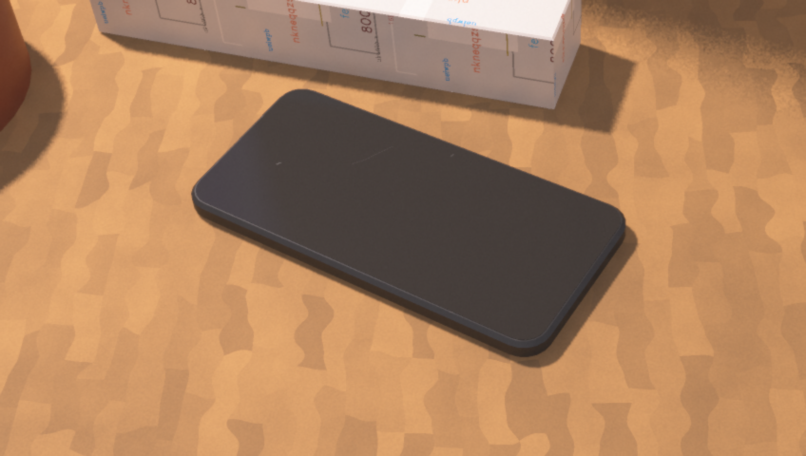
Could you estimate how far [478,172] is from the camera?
0.528 meters

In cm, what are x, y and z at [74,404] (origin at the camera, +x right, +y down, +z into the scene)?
(-11.0, 5.9, 48.1)

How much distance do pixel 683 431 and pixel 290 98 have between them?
20.7 cm

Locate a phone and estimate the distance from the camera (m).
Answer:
(413,219), 0.515 m

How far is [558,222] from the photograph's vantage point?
1.667ft

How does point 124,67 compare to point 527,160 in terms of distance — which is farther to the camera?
point 124,67

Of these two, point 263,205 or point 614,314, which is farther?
point 263,205

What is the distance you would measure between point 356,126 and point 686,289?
5.56 inches

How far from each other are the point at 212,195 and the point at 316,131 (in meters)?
0.049

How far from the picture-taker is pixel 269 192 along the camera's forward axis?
1.738 ft

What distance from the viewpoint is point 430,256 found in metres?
0.502

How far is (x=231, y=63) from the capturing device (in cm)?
59.4

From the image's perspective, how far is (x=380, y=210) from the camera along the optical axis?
0.519m

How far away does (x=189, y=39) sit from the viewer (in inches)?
23.57

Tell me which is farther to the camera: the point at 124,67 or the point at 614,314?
the point at 124,67

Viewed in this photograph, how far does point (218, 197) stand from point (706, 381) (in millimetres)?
188

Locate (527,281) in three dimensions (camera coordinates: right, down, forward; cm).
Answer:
(4.3, 1.8, 49.1)

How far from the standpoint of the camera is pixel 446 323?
0.488m
